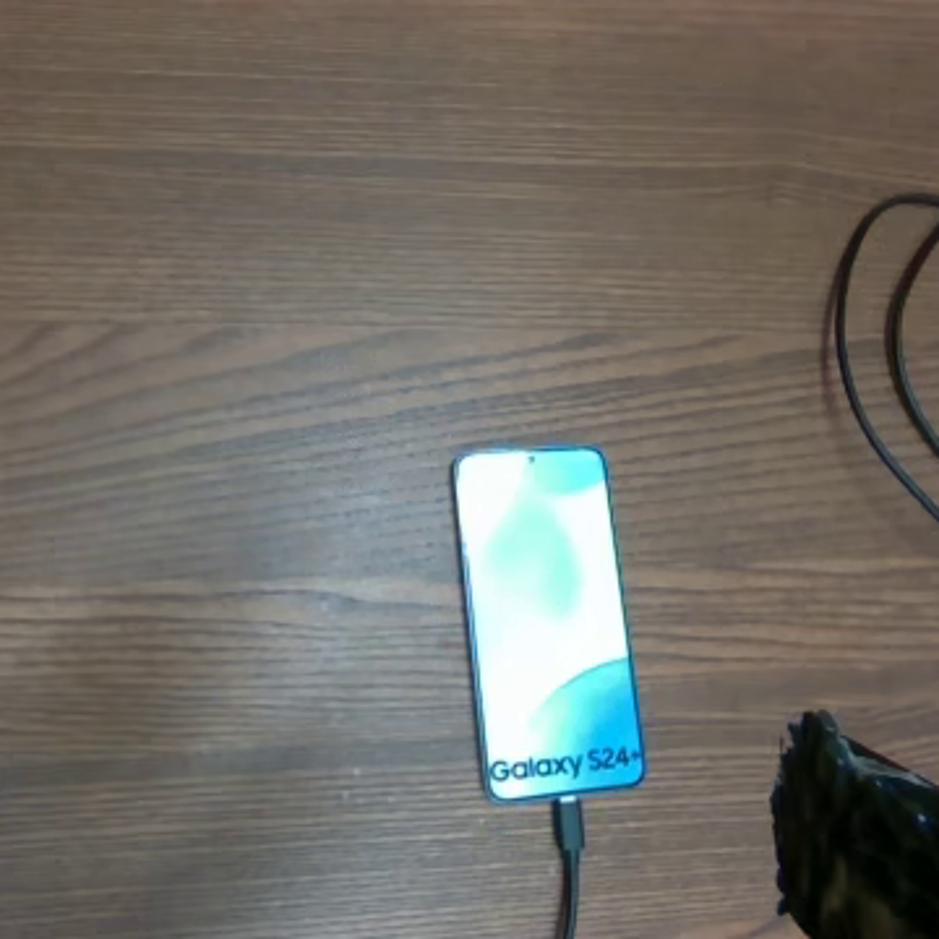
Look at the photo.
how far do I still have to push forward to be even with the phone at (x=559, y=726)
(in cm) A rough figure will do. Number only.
22
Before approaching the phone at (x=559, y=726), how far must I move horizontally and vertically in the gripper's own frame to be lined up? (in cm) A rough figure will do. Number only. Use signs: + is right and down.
(8, 20)
